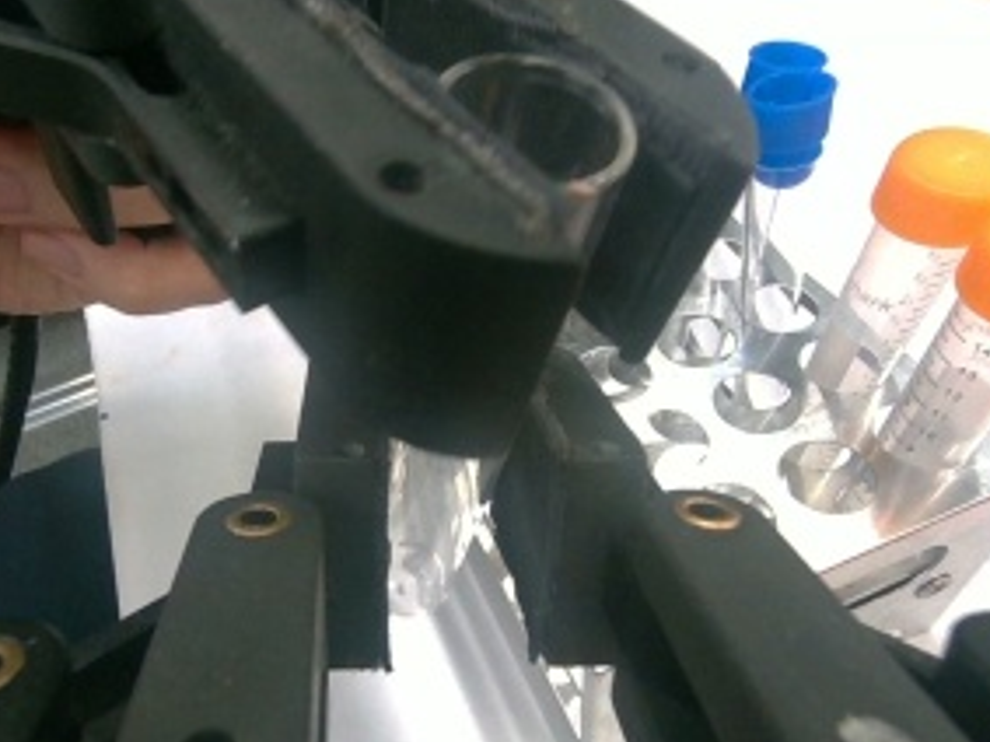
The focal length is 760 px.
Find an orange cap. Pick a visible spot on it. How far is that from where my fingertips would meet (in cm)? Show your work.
Where the fingertips would meet: pixel (444, 453), depth ≈ 11.2 cm
Orange cap: pixel (953, 176), depth ≈ 12.8 cm
Forward = object depth - fingertip depth = 12.8 - 11.2 = 1.6 cm
Right of the fingertips ≈ 8.8 cm
Down from the fingertips ≈ -4.6 cm
Distance = sqrt(forward^2 + right^2 + down^2) = sqrt(1.6^2 + 8.8^2 + (-4.6)^2) = 10.1 cm
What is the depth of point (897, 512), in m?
0.15
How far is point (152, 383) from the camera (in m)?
0.33
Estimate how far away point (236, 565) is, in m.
0.07
